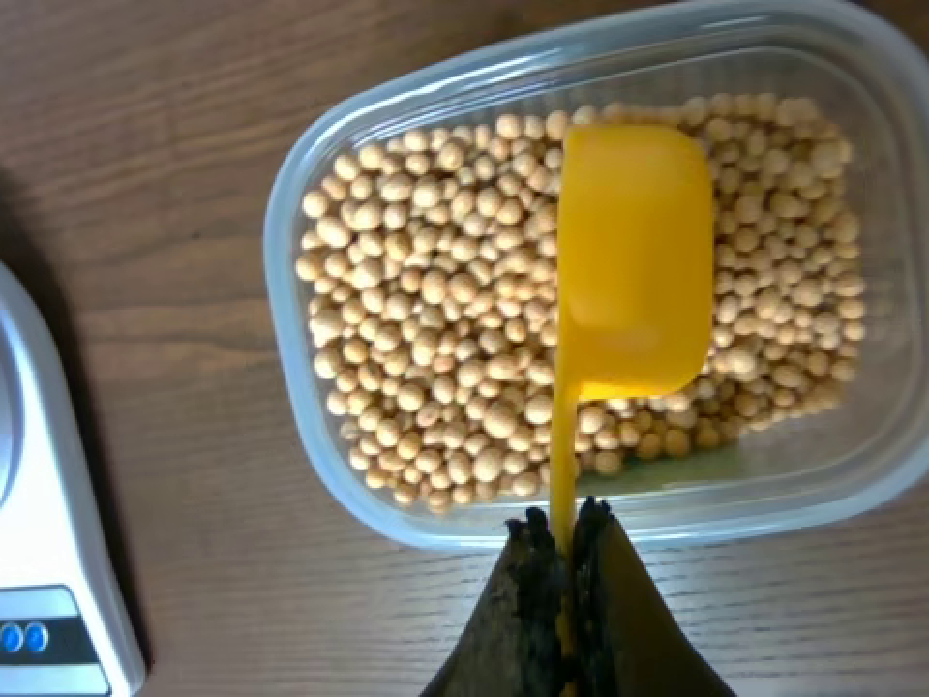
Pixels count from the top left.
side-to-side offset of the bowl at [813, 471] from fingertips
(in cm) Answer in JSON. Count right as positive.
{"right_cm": 6.1}
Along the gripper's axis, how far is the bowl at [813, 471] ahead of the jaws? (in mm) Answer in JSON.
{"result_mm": 48}
